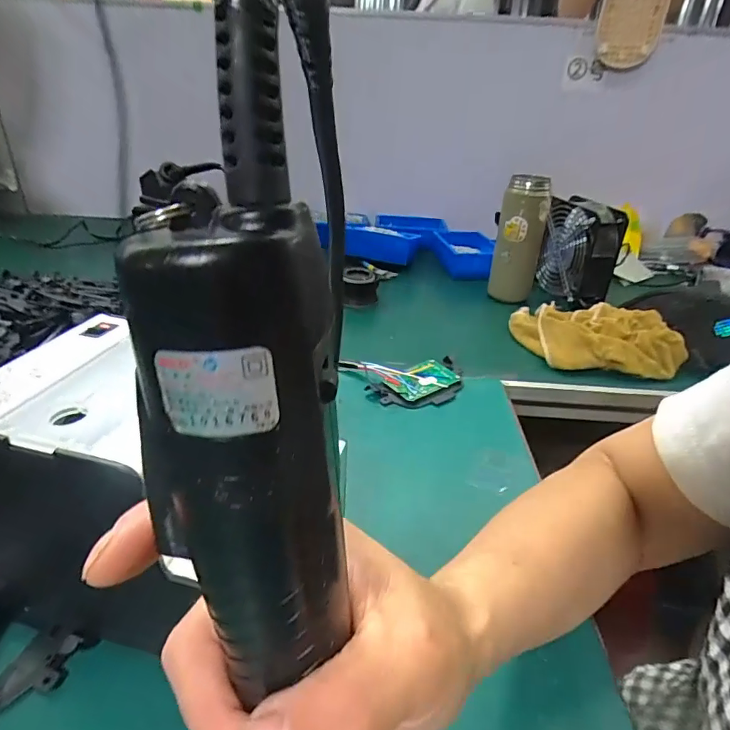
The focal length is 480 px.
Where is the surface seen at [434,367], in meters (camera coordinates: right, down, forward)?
(0.079, 0.002, 0.550)

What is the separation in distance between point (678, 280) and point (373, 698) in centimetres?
96.3

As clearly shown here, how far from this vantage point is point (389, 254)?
0.903m

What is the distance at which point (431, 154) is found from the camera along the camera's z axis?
119.6 centimetres

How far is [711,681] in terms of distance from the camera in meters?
0.231

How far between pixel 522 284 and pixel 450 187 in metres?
0.679

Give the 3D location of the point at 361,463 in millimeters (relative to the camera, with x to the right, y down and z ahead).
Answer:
(-4, 107, 530)

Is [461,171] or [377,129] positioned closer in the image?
[377,129]

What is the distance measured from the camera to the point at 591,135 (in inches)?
41.69

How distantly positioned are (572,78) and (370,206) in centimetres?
75.6

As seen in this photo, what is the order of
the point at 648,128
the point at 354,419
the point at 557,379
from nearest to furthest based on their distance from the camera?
the point at 354,419
the point at 557,379
the point at 648,128

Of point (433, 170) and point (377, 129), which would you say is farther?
point (433, 170)

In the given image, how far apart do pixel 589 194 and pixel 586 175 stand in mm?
100

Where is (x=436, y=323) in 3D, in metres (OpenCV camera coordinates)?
(0.118, -0.068, 0.795)

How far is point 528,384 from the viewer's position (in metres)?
0.558

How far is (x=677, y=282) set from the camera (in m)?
0.863

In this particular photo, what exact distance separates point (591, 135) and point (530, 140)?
5.31 inches

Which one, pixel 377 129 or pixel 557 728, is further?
pixel 377 129

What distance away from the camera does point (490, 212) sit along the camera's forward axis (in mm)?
1461

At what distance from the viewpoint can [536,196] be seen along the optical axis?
2.255 ft

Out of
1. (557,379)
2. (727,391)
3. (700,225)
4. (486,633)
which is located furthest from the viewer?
(700,225)

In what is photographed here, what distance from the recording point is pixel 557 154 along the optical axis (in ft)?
3.677

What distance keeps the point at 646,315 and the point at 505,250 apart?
0.756 feet
